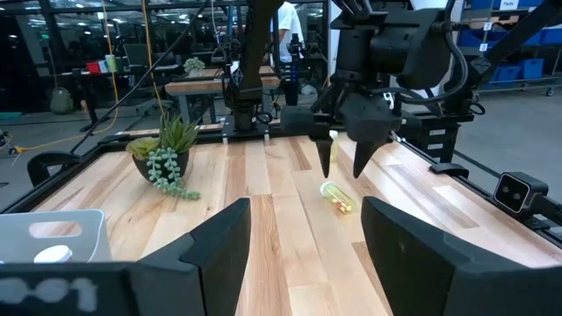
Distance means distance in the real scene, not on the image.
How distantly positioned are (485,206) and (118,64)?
4.12 meters

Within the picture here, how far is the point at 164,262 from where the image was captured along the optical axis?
6.0cm

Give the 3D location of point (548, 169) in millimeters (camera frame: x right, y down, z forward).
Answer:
(2189, 71, 2323)

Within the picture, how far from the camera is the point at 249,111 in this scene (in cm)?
73.8

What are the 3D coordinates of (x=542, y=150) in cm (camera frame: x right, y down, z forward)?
(246.0, -10.1, 267.2)

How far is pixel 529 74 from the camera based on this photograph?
415.2 cm

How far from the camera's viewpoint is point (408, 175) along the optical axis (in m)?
0.52

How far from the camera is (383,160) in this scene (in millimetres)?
591

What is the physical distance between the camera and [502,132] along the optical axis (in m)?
3.17

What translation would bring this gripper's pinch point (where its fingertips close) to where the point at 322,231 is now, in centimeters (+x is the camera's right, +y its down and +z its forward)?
(4.4, 7.7, 27.9)

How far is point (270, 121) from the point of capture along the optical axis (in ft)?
2.57

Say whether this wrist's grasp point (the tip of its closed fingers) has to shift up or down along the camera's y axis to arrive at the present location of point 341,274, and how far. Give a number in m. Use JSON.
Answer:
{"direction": "down", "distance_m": 0.107}

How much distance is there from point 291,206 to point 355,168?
0.11 metres

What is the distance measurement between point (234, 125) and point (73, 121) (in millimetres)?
4382

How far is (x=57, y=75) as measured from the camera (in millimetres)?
3747

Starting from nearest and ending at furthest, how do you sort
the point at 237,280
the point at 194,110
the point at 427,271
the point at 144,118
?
the point at 427,271
the point at 237,280
the point at 194,110
the point at 144,118

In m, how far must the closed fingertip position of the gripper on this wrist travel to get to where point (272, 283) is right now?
0.23

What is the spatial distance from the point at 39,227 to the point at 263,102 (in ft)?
1.78

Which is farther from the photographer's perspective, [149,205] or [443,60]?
[149,205]

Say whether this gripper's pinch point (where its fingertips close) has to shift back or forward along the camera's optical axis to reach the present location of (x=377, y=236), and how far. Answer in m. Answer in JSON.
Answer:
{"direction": "back", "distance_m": 0.019}

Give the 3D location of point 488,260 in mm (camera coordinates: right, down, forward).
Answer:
(43, 21, 59)

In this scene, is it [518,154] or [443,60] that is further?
[518,154]

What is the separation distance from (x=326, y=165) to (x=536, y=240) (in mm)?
275

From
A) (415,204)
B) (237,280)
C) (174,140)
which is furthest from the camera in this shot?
(174,140)

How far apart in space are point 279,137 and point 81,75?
3.77 meters

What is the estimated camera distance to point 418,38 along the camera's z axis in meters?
0.27

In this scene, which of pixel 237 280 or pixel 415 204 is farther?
pixel 415 204
